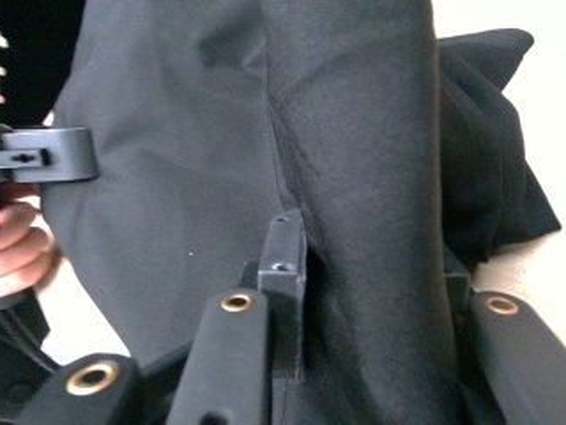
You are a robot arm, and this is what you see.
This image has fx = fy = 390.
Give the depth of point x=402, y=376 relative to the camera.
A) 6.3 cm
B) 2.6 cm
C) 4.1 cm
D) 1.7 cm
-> A) 6.3 cm
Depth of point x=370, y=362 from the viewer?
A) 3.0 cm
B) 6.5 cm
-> B) 6.5 cm
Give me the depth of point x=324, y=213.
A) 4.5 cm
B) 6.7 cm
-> B) 6.7 cm
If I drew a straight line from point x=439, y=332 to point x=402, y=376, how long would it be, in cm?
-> 1.0 cm
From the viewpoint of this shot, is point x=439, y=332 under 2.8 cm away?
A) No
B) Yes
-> A) No
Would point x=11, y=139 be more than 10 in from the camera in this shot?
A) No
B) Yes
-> A) No
